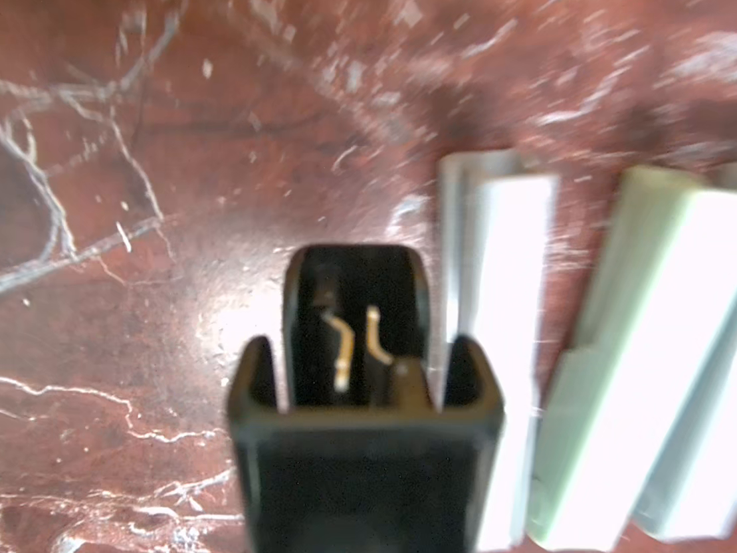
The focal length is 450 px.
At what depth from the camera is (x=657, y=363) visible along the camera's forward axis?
0.146 meters

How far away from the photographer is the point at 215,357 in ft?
0.542

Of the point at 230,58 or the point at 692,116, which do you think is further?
the point at 692,116

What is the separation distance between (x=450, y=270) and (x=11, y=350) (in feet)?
0.511

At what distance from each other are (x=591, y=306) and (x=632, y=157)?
5.1cm

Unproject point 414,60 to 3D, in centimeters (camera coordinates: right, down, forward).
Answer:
(1.4, -6.3, 13.7)

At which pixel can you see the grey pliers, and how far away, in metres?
[506,313], 0.131 metres

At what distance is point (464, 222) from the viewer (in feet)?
0.429

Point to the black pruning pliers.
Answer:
(357, 292)

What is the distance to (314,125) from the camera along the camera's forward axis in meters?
0.140

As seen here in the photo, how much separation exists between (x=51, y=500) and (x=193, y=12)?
183 mm

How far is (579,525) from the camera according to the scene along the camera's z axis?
173 millimetres

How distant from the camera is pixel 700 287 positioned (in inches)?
5.36

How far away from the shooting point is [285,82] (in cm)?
13.5

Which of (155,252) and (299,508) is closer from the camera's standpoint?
(299,508)

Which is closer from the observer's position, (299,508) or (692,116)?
(299,508)

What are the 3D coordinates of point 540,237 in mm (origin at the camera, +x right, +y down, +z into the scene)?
(47, -10, 123)

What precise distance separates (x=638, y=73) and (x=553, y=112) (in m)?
0.029

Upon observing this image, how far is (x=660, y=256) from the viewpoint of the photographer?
5.31 inches
